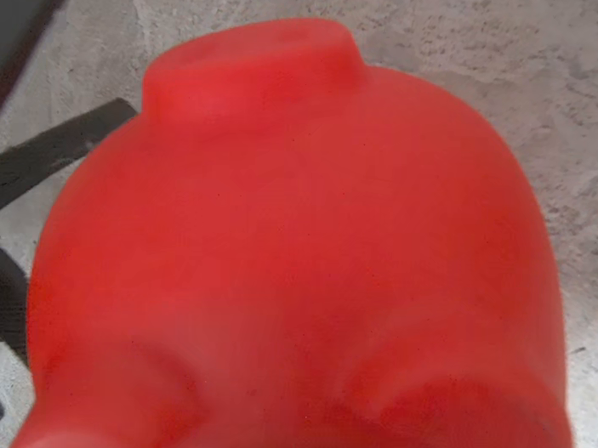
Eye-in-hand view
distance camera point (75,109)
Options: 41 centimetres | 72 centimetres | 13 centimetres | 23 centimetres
23 centimetres
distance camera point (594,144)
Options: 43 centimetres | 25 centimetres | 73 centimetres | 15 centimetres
15 centimetres
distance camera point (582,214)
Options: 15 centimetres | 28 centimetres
15 centimetres
